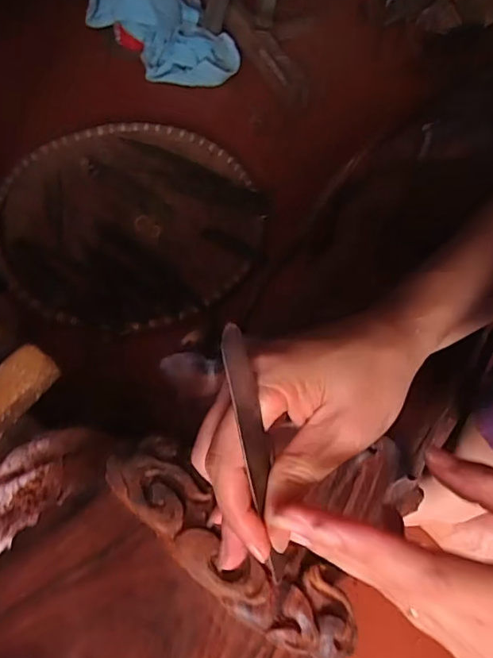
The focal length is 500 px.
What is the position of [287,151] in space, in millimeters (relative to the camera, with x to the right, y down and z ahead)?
(60, -261, 727)

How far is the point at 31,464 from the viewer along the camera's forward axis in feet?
1.191

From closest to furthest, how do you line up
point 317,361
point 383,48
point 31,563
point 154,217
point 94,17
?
1. point 317,361
2. point 31,563
3. point 154,217
4. point 94,17
5. point 383,48

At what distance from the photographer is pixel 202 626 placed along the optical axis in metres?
0.251

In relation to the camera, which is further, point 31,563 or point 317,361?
point 31,563

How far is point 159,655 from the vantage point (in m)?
0.240

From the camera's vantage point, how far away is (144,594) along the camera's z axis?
24.8cm

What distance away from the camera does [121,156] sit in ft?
2.352

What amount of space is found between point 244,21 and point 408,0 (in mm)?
290

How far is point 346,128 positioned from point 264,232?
0.767 feet

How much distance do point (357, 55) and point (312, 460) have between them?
0.866m

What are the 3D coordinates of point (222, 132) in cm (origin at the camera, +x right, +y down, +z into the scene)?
(-3.7, -30.2, 76.0)

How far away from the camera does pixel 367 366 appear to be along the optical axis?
21.7cm

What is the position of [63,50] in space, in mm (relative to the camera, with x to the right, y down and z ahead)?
(-378, -577, 1016)

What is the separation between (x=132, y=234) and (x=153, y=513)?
1.544 feet

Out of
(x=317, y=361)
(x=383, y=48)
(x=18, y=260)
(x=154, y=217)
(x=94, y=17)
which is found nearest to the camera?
(x=317, y=361)

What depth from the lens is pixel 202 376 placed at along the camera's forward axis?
32.9 centimetres

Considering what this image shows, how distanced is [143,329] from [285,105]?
45.4 cm

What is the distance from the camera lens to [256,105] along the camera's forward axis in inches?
30.98

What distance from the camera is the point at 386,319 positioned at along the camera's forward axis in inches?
9.36

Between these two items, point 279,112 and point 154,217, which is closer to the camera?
point 154,217
